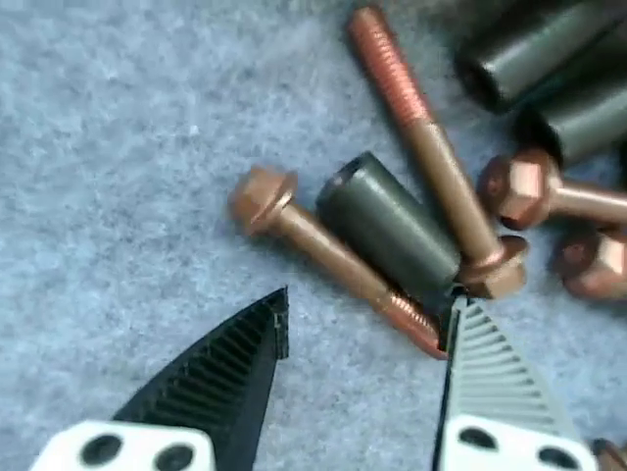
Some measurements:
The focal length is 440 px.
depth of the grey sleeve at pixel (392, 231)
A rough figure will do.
Approx. 12 cm
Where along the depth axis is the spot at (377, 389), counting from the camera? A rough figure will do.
Approx. 15 cm
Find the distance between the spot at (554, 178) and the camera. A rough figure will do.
Approx. 12 cm
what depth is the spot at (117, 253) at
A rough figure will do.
Approx. 13 cm
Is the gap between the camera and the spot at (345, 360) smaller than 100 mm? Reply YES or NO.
NO
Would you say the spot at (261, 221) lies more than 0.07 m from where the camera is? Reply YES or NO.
YES
